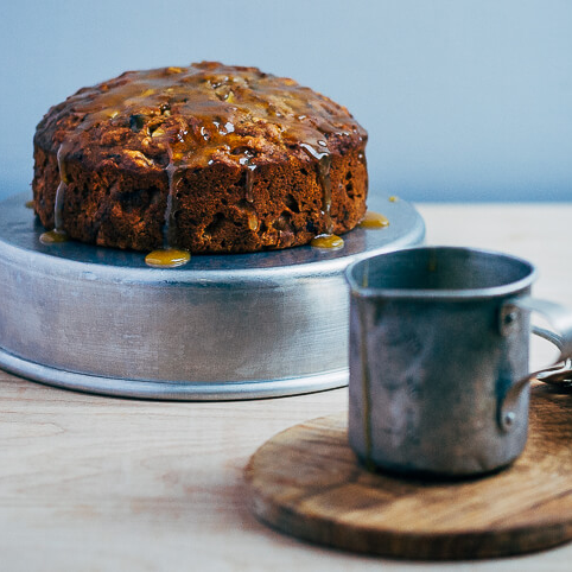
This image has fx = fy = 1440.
In the real world, how long is the mug rim at x=443, y=292?
A. 8.2 centimetres B. 15.3 centimetres C. 28.8 centimetres D. 4.3 centimetres
A
In this picture, how far from the camera is the metal cup at x=443, y=358?
A. 61.9 centimetres B. 34.5 centimetres C. 10.7 centimetres D. 19.2 centimetres
A
Is the mug rim at x=443, y=292 or is the upturned cake pan at x=169, y=312 the farther one from the camera?
A. the upturned cake pan B. the mug rim
A
Can you measure the metal cup at x=443, y=358 to the mug rim at x=443, y=292?
A. 1.4 centimetres B. 2.9 centimetres
B
4 centimetres of clearance, enough for the metal cup at x=443, y=358?
A. Yes B. No
B
